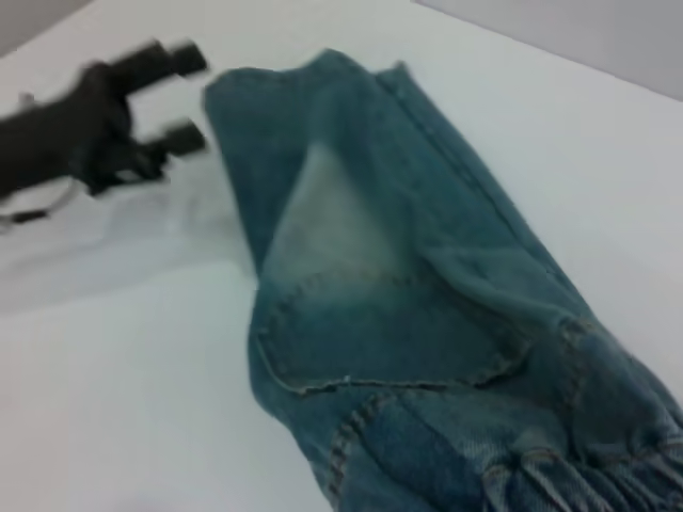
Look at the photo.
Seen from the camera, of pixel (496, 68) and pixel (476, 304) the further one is pixel (496, 68).
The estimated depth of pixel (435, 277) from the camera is forty-one centimetres.
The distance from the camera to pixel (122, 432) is forty-three centimetres.
